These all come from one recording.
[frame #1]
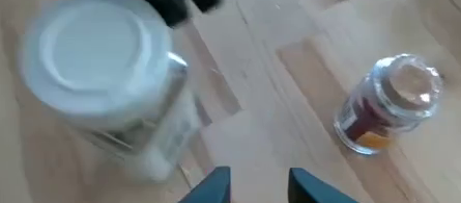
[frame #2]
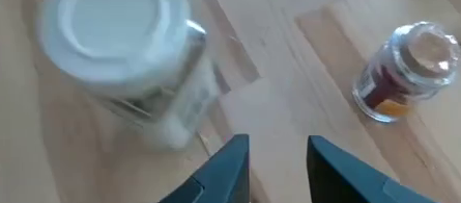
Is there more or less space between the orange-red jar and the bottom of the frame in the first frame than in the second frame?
less
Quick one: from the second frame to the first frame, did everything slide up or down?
down
